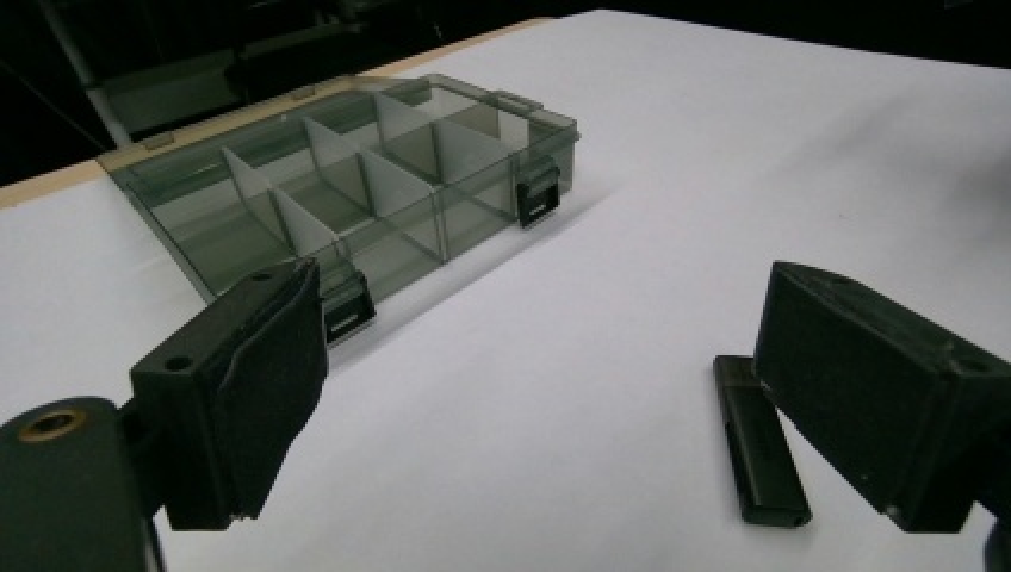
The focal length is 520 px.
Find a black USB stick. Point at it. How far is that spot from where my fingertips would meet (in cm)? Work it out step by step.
Where the fingertips would meet: at (549, 320), depth ≈ 11.4 cm
Black USB stick: at (771, 492), depth ≈ 15.0 cm
Ahead = object depth - fingertip depth = 15.0 - 11.4 = 3.6 cm
Right of the fingertips ≈ 6.8 cm
Down from the fingertips ≈ 5.3 cm
Distance = sqrt(ahead^2 + right^2 + down^2) = sqrt(3.6^2 + 6.8^2 + 5.3^2) = 9.3 cm
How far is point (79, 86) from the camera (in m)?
1.27
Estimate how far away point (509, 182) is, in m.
0.26
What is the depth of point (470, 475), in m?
0.17
